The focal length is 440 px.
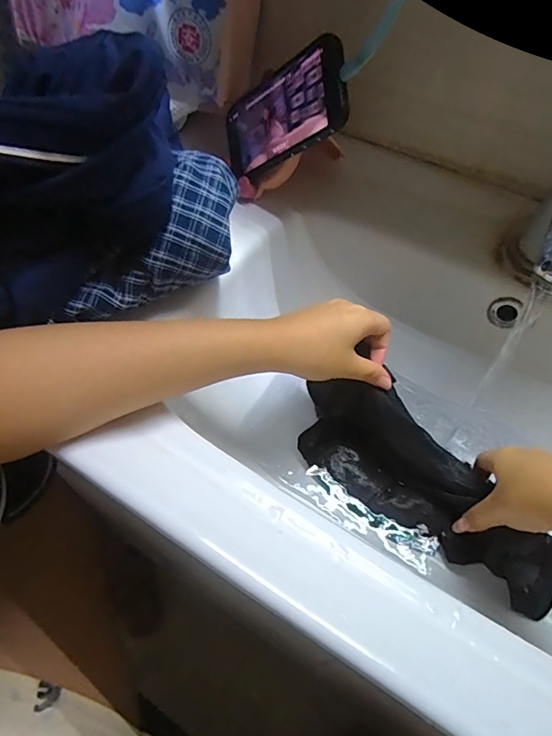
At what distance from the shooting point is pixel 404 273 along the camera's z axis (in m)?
0.465

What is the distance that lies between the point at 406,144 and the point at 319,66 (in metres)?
0.154

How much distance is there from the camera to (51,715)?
41.3 cm

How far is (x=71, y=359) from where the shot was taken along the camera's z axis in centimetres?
25.8

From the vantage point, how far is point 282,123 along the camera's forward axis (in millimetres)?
397

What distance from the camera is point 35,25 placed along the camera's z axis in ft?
1.385

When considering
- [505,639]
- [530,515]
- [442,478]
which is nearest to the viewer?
[505,639]

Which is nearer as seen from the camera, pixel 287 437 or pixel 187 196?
pixel 187 196

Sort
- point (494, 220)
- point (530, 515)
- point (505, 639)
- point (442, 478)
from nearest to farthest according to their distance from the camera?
1. point (505, 639)
2. point (530, 515)
3. point (442, 478)
4. point (494, 220)

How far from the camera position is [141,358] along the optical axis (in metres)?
0.275

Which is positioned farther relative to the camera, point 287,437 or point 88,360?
point 287,437

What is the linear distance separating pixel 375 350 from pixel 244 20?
339 millimetres

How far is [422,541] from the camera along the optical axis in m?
0.391

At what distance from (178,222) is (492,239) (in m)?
0.315

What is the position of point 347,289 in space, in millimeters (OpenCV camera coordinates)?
(78, -86, 481)

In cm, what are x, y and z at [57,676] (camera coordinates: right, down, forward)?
(-22.6, 32.0, 45.5)

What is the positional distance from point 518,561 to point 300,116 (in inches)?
16.91

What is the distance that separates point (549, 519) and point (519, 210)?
31.7 centimetres

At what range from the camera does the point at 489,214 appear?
1.496ft

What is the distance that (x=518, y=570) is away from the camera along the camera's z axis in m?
0.379

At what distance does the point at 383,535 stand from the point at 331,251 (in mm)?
288

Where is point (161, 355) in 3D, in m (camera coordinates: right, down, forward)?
(-0.074, -0.008, 0.282)

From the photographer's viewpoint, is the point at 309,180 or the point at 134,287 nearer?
the point at 134,287
